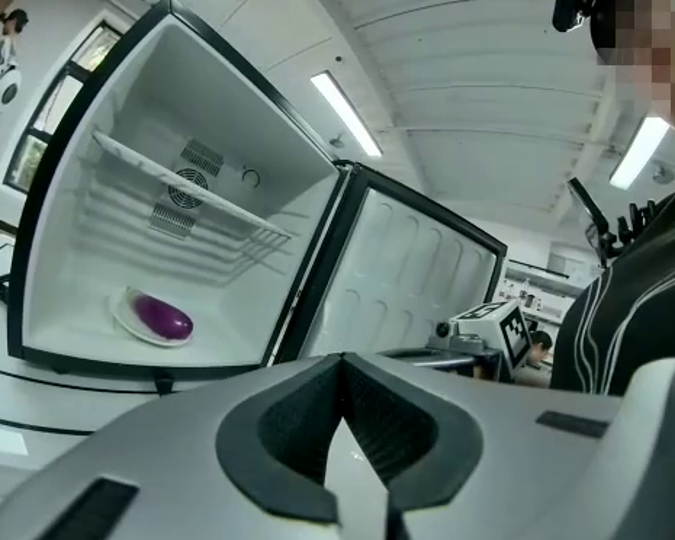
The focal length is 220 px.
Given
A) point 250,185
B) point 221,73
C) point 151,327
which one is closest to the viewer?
point 221,73

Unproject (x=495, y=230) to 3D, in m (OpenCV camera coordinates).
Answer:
(2.583, -0.603, 3.081)

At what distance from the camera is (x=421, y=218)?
1.406 feet

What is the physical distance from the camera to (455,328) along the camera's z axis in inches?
9.47

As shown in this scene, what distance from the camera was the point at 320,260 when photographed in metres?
0.39

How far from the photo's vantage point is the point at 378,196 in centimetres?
40.8

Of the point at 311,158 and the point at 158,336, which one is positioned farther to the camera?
the point at 311,158

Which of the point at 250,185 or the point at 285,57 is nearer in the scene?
the point at 250,185

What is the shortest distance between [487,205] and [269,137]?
3.54 meters

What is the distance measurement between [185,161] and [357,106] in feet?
8.26

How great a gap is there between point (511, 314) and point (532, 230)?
3505 millimetres

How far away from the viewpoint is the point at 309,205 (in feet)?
1.42

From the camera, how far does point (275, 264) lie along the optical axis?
44.8cm

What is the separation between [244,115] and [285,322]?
37.5 cm

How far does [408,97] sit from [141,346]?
260.3 cm

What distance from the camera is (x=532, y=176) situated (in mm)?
1940

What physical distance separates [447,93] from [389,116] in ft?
2.08

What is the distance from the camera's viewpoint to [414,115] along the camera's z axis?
77.68 inches

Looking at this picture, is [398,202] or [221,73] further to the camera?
[398,202]

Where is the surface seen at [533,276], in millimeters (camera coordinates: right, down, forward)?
(2263, 128, 2052)

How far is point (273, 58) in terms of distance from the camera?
5.682ft

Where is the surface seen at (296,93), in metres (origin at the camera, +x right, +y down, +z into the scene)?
(-0.522, -2.232, 2.245)

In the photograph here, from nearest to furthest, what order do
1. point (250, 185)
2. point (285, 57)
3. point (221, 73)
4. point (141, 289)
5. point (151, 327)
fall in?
point (221, 73), point (151, 327), point (141, 289), point (250, 185), point (285, 57)
